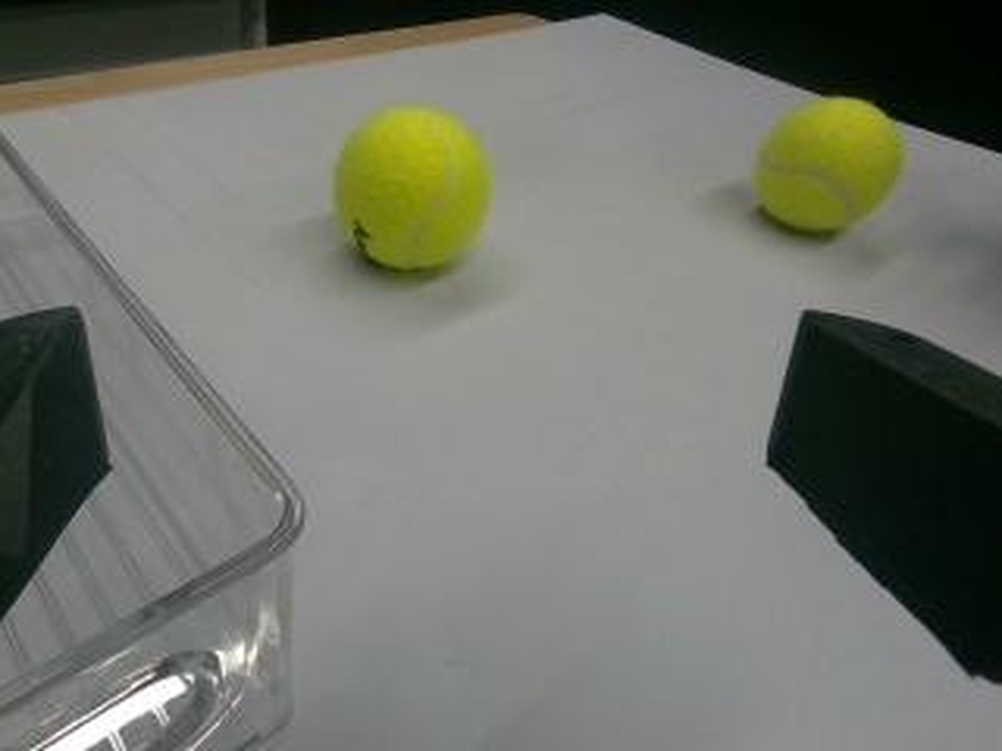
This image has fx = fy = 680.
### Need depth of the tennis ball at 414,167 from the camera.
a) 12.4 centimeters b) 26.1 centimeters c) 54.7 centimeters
b)

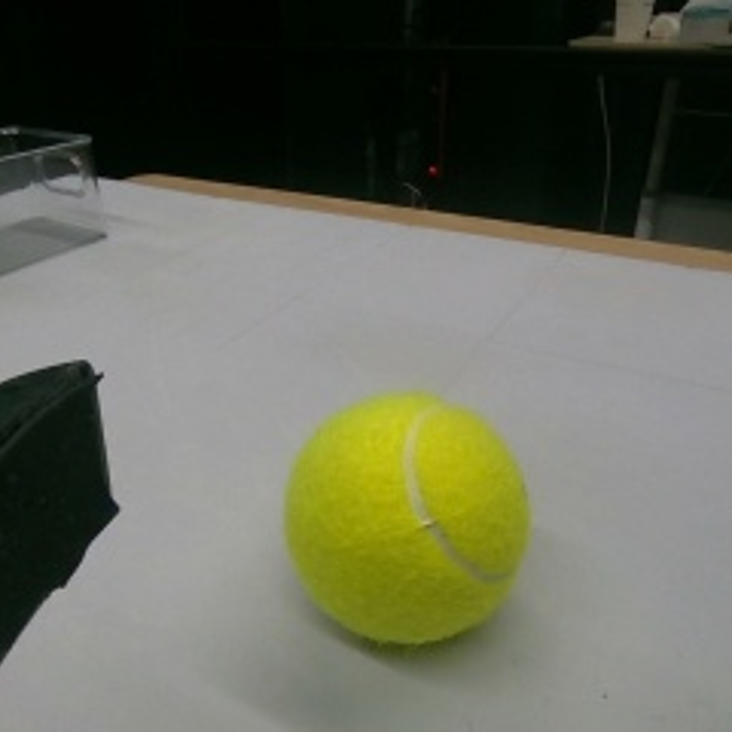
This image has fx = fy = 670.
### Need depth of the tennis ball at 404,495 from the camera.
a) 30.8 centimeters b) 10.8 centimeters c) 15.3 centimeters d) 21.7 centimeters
c)

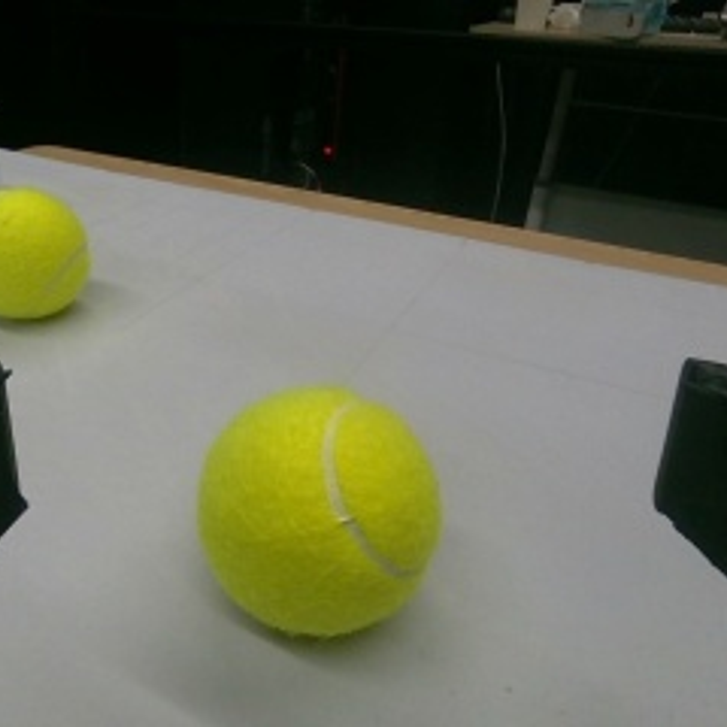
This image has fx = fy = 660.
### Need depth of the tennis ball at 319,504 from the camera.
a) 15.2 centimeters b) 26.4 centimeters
a)

